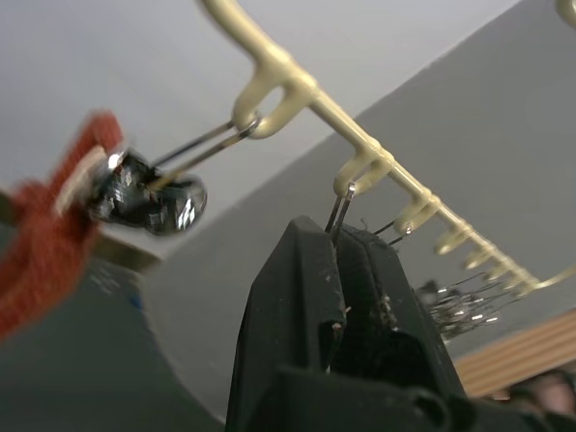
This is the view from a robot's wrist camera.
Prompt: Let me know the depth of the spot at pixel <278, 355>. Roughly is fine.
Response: 65 millimeters

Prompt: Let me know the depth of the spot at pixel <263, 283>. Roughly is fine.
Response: 78 millimeters

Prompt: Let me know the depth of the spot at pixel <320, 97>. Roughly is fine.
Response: 123 millimeters

